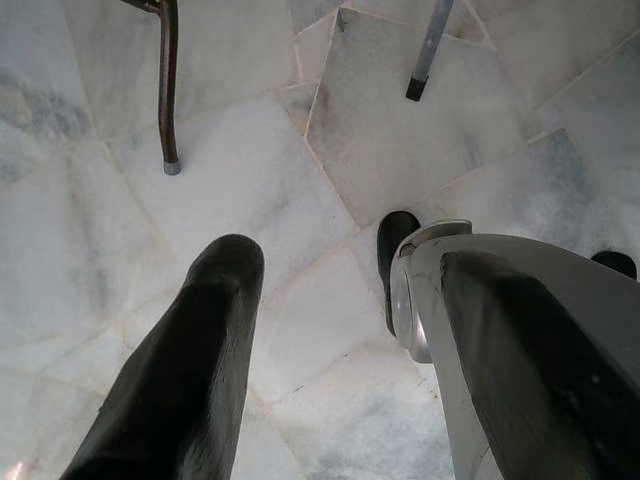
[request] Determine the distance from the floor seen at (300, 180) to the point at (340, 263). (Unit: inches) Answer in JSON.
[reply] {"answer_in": 5.6}
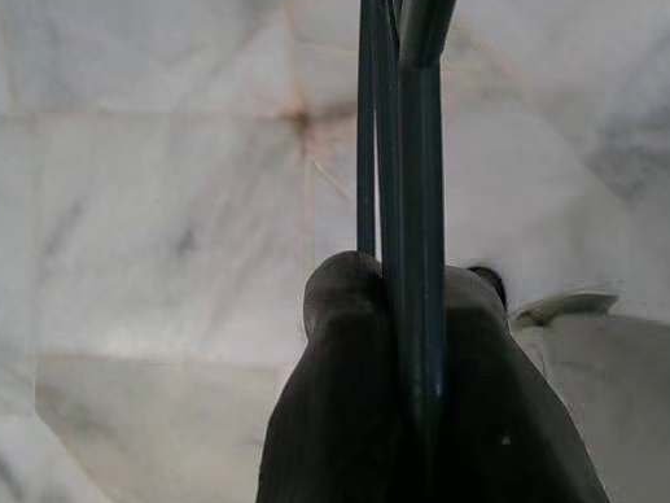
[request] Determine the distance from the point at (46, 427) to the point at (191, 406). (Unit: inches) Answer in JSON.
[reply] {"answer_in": 8.0}
